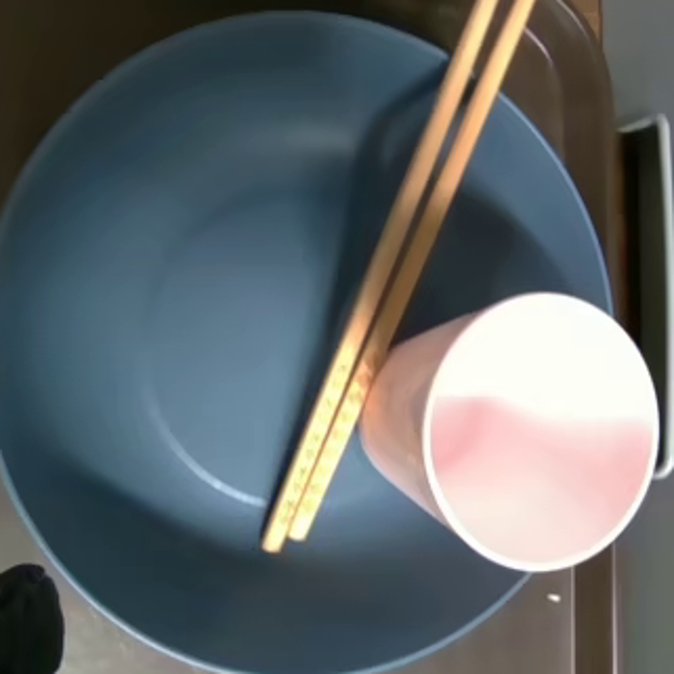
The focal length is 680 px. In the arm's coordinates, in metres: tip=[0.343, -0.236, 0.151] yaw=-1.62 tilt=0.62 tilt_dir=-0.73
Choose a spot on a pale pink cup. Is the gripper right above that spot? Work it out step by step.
Pale pink cup: at (509, 416)
Where the gripper would land: (191, 459)
Error right in the picture ≈ 0.103 m
Error up in the picture ≈ 0.016 m
Picture right, in the arm's axes = (cos(yaw), sin(yaw)) = (cos(-1.62), sin(-1.62)) = (-0.049, -0.999)
Picture up, in the arm's axes = (-sin(yaw), cos(yaw)) = (0.999, -0.049)
Move = error right · picture right + error up · picture up = 0.103 · (-0.049, -0.999) + 0.016 · (0.999, -0.049) = (0.011, -0.104) m
New position = tip + move = (0.343, -0.236) + (0.011, -0.104) = (0.354, -0.340) m
Length of the move = √(0.011² + (-0.104)²) = 0.105 m
Lined up (within 0.02 m)? 0.105 ≥ 0.02, so no
